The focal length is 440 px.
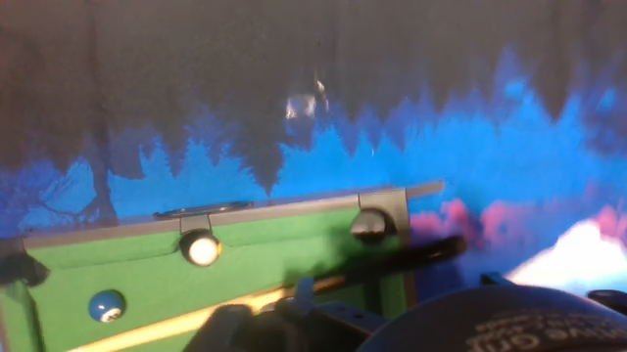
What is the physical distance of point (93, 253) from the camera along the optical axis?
0.367m

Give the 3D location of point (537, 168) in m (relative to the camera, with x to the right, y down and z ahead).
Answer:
(0.207, -0.009, 0.423)

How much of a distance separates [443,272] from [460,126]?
0.465 feet

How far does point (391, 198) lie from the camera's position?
0.353m

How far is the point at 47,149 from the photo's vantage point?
0.426 metres

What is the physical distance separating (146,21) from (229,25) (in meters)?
0.078

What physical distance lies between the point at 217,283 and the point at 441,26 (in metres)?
0.310

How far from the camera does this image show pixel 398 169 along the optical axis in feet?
1.392

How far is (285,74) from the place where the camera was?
421 millimetres

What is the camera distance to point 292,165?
1.395 feet

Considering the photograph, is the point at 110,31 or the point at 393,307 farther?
the point at 110,31

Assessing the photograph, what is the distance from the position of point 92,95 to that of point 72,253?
0.502 feet

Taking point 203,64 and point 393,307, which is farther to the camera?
point 203,64

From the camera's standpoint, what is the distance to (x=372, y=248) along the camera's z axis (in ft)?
1.212

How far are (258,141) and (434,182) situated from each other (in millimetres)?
174

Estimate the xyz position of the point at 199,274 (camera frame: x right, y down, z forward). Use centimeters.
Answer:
(-10.4, 8.3, 38.2)

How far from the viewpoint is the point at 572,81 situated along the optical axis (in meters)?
0.419

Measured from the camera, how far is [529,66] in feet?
1.374

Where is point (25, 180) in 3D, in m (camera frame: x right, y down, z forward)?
(-0.283, 0.002, 0.428)

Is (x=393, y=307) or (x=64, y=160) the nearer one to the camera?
(x=393, y=307)

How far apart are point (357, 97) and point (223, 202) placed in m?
0.163
